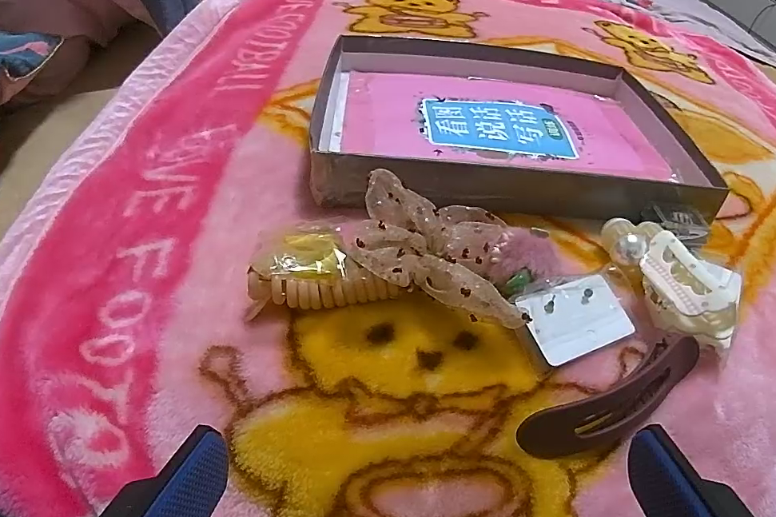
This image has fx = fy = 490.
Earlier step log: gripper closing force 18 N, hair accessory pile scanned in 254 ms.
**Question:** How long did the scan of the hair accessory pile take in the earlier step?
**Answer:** The scan of the hair accessory pile took 254 ms.

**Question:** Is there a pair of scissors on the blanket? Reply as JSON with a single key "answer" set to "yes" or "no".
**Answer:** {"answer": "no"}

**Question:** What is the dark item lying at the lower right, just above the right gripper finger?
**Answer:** a hair clip

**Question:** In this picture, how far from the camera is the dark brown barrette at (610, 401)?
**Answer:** It's 20.7 centimeters away.

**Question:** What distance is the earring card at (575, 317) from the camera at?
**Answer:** I'd estimate 24.5 centimeters.

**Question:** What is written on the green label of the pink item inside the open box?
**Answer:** The main label is blue; it reads 看图说话写话

